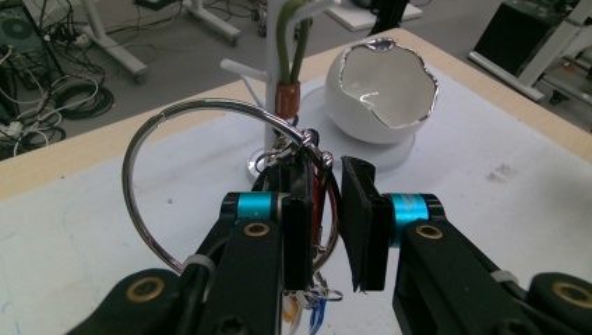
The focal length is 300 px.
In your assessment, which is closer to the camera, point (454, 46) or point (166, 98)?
point (166, 98)

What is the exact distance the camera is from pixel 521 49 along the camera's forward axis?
1.716 meters

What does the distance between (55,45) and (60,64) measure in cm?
17.7

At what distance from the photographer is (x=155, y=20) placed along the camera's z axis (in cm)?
180.2

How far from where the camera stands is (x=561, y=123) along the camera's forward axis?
534 millimetres

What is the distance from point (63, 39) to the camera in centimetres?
153.6

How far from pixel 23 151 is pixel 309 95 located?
1.199 metres

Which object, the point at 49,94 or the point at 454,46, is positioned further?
the point at 454,46

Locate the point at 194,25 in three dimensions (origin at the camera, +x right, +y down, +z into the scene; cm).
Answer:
(-61.0, -85.2, 181.3)

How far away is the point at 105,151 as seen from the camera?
37.6 cm

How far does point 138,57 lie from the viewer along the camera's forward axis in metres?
1.546

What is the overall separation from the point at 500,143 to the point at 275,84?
37.9 cm

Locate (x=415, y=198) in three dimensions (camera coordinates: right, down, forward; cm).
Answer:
(3.3, 0.9, 8.3)

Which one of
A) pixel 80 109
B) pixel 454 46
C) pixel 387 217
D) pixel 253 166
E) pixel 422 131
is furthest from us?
pixel 454 46

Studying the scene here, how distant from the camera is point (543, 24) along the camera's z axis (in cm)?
158.5

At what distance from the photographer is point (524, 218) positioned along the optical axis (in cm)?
36.5

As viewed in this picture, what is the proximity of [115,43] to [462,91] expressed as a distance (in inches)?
63.76

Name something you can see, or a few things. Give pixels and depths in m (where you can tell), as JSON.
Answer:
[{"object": "keyring", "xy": [211, 173]}, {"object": "white stand", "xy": [271, 87], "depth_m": 0.261}]
